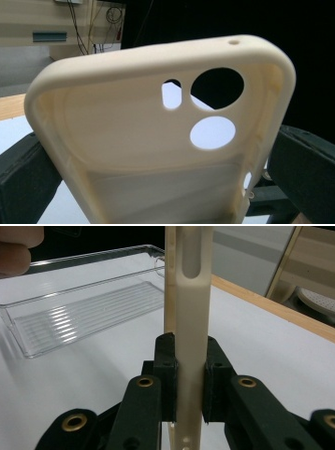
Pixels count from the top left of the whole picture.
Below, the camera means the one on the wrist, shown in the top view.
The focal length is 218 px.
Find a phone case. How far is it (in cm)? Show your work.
Location: (140, 141)
Edge pixels: (52, 160), (280, 124)
Apparent span = √((280 - 52)² + (160 - 124)²) = 231 px
Actual span ≈ 8.1 cm
Depth = focal length × actual span / apparent span = 218 × 8.1 / 231 = 7.6 cm
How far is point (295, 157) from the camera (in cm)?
7.5
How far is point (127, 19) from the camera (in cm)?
136.7
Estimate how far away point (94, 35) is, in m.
1.586
